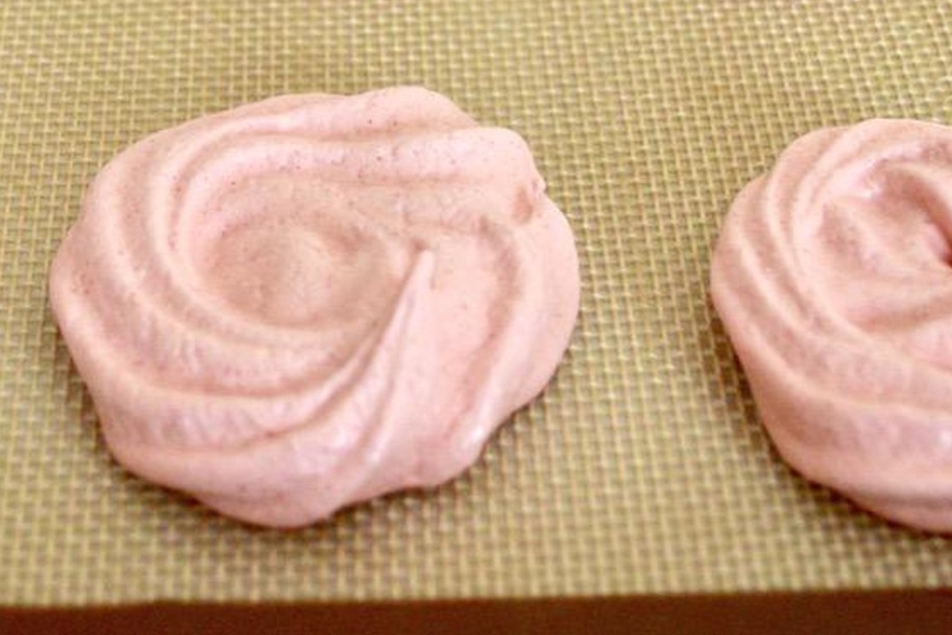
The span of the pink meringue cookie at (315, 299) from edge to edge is 0.059 metres.
